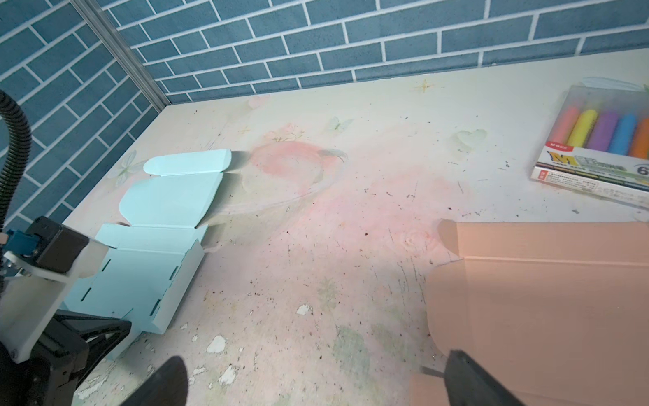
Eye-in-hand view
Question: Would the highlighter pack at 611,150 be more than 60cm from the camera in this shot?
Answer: No

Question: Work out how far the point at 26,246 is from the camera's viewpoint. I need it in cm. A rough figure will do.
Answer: 19cm

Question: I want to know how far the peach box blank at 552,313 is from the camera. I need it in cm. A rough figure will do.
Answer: 23cm

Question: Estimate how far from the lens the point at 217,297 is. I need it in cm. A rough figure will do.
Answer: 33cm

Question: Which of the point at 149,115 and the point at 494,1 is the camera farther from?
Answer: The point at 149,115

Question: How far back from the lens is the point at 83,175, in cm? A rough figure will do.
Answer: 63cm

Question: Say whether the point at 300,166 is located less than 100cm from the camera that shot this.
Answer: Yes

